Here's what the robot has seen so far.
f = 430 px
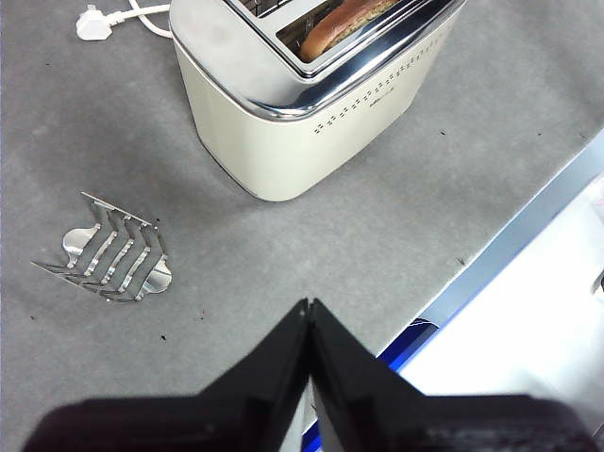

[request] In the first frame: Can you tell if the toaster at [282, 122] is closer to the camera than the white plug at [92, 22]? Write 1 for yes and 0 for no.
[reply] 1
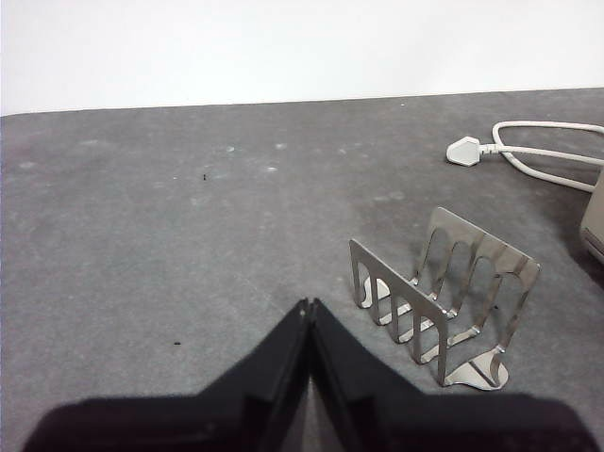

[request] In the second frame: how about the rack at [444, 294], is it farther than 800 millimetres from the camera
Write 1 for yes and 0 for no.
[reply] 0
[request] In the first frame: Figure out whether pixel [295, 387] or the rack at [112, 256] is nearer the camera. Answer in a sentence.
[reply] Weighing the rack at [112, 256] against pixel [295, 387] for camera distance, the nearer is pixel [295, 387].
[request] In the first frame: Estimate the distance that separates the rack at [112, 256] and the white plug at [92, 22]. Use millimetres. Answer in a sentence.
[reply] Measured in 3D, the distance from the rack at [112, 256] to the white plug at [92, 22] is 286 millimetres.
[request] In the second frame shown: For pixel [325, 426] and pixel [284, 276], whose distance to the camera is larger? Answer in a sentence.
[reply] Measured from the camera, the farther of pixel [325, 426] and pixel [284, 276] is pixel [284, 276].
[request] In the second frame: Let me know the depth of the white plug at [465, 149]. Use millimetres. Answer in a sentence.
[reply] Relative to the camera, the white plug at [465, 149] sits at a depth of 505 millimetres.
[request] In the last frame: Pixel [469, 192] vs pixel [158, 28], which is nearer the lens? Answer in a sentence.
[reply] Checking pixel [469, 192] against pixel [158, 28], the one with less depth is pixel [469, 192].
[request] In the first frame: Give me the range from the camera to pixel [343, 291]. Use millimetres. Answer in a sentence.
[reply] From where the picture was taken, pixel [343, 291] is about 451 millimetres away.
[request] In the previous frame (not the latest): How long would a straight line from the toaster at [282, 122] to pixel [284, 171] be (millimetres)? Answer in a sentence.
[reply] Between the toaster at [282, 122] and pixel [284, 171], the distance is 84 millimetres.
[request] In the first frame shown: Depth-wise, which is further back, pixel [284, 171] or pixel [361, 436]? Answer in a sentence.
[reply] Depth comparison of pixel [284, 171] and pixel [361, 436]: the farther is pixel [284, 171].
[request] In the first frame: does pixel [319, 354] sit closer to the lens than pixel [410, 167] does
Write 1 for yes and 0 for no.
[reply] 1
